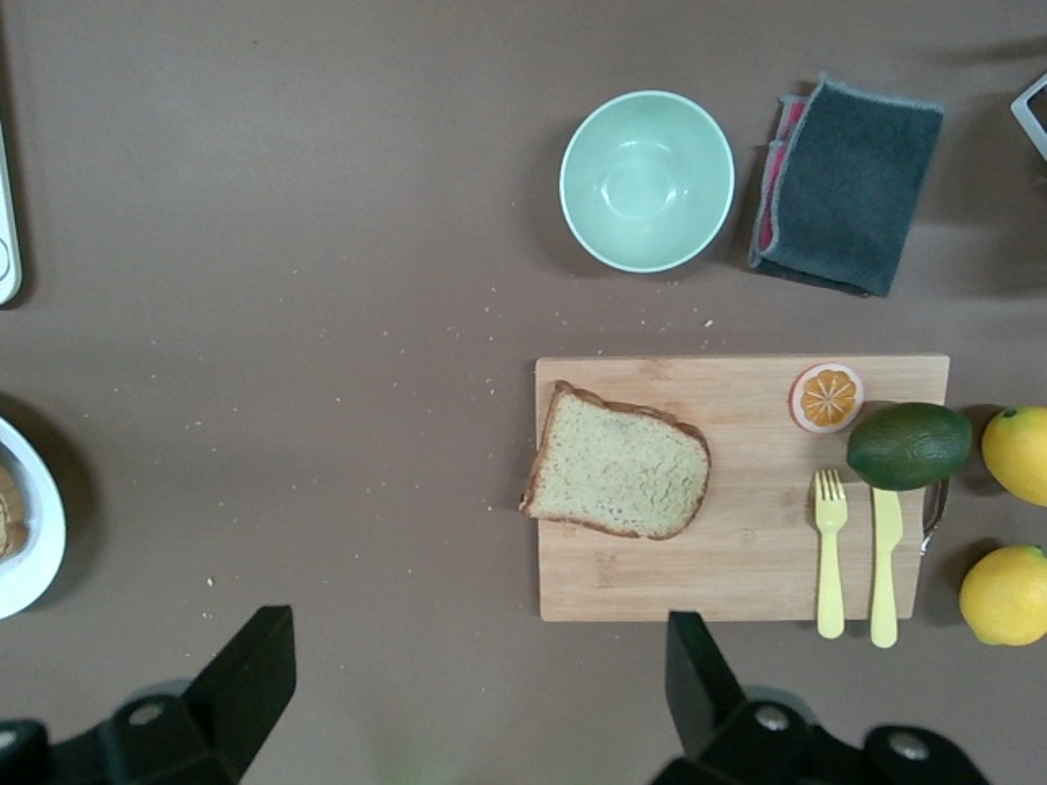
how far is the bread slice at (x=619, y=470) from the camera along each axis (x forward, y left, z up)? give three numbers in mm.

[512, -74, -60]

